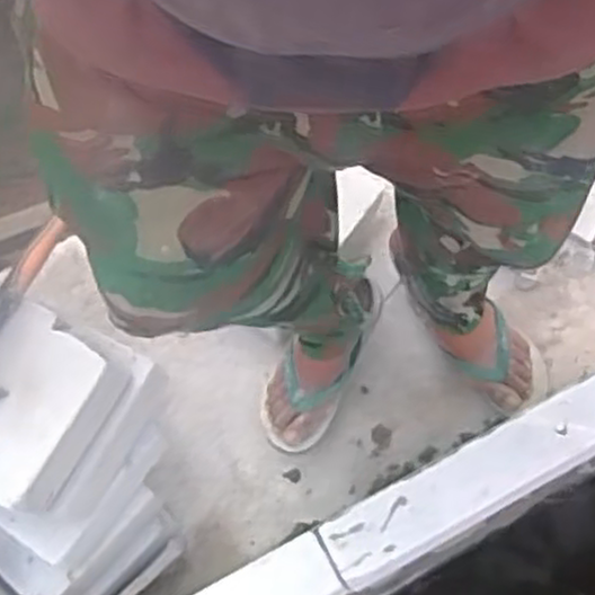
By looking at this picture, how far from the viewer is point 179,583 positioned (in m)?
1.193

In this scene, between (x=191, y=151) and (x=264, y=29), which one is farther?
(x=191, y=151)

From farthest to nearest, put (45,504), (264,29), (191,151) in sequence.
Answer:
(45,504) > (191,151) > (264,29)

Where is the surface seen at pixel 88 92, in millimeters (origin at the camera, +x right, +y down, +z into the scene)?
(-143, -142, 593)

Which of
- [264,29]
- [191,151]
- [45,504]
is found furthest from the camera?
[45,504]

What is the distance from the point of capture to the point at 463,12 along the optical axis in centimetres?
35.6

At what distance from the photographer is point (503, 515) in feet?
3.847

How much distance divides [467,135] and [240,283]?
9.06 inches

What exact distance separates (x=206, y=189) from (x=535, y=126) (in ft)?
0.835

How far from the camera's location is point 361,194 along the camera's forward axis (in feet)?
4.259

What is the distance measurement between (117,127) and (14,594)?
28.38 inches

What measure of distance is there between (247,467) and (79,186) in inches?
27.60

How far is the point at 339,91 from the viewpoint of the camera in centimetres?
48.5

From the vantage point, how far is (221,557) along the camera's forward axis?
1212 millimetres

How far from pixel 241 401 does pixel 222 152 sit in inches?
28.70

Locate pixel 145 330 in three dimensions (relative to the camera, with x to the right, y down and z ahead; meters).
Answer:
(-0.134, 0.030, 0.757)

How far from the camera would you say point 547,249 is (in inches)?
30.60

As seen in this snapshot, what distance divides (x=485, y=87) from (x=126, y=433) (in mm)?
641

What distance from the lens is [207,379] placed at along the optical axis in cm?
130.1

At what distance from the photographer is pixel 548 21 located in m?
0.505

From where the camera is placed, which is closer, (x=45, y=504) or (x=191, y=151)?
(x=191, y=151)

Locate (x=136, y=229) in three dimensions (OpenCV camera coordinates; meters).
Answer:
(-0.122, -0.052, 0.652)

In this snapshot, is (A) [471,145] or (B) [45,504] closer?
(A) [471,145]
